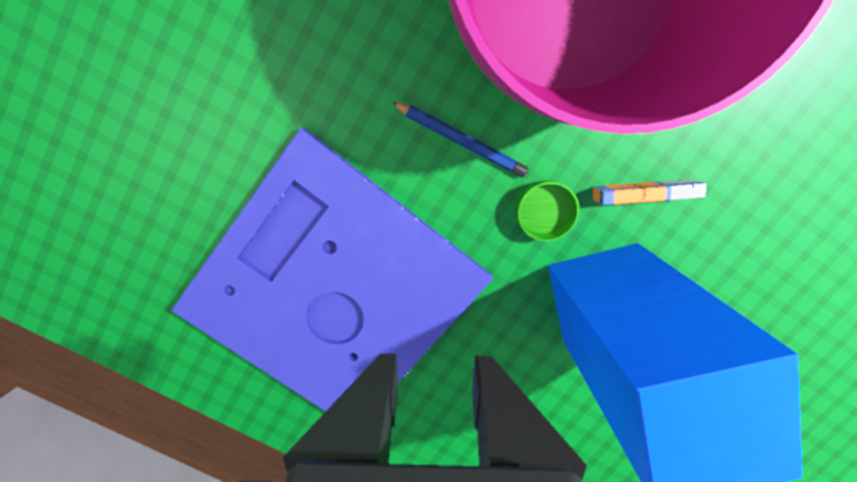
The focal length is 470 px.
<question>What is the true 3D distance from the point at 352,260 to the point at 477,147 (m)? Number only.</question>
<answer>0.122</answer>
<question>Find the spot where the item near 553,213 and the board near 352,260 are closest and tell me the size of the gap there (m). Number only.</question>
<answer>0.043</answer>
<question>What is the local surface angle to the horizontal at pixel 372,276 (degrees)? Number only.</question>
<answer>0</answer>
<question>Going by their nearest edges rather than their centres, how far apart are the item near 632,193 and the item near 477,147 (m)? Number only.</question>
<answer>0.051</answer>
